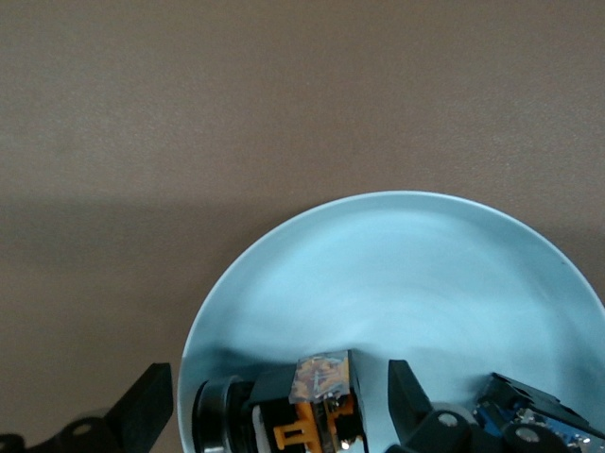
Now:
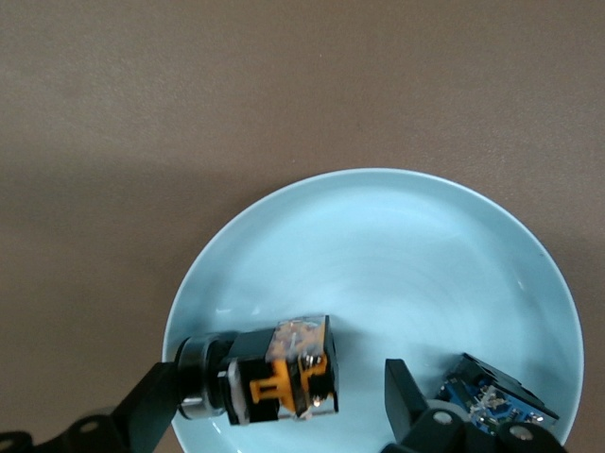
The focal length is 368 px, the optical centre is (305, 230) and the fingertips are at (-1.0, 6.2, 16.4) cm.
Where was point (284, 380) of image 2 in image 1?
[310, 424]
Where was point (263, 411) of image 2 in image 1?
out of view
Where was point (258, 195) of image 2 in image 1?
[260, 231]
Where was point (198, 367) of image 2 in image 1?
[217, 412]
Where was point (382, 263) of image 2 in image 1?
[397, 286]
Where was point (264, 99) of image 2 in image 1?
[255, 133]
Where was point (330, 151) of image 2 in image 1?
[329, 178]
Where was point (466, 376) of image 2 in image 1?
[499, 398]
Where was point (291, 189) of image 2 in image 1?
[294, 222]
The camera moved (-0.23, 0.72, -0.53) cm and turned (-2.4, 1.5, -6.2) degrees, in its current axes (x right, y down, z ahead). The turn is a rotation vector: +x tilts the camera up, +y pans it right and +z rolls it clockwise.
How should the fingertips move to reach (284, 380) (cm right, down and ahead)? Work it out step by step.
Match in image 1: (310, 424)
Lens distortion: small
With the camera's turn undone = (310, 424) rotated by (2.4, -1.5, 6.2) degrees = (281, 404)
Parallax in y = 404 − 380 = 24 px
Pixels from centre = 404 − 230 = 174 px
Depth = (focal length × move down − pixels from centre × move ahead) / parallax = (368 × 0.72 − 174 × (-0.53)) / 24 = (264.96 − (-92.22)) / 24 = 357.18 / 24 = 14.9 cm
Right of the camera = (x − centre x) × depth / focal length = (284 − 305) × 14.9 / 368 = -0.9 cm
Down from the camera = (y − centre y) × depth / focal length = (380 − 230) × 14.9 / 368 = 6.1 cm
From the fingertips = (right, down, depth) − fingertips = (-0.9, 6.1, 14.9) − (-1.0, 6.2, 16.4) = (0.1, -0.1, -1.5) cm
Between the fingers? yes
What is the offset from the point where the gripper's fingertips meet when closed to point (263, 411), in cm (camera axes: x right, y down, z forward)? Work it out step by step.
Match in image 1: out of view, so can't triangulate
Depth ≈ 14.6 cm
Right of the camera = (x − centre x) × depth / focal length = (263 − 305) × 14.6 / 368 = -1.7 cm
Down from the camera = (y − centre y) × depth / focal length = (411 − 230) × 14.6 / 368 = 7.2 cm
From the fingertips = (right, down, depth) − fingertips = (-1.7, 7.2, 14.6) − (-1.0, 6.2, 16.4) = (-0.7, 1.0, -1.8) cm
Between the fingers? yes
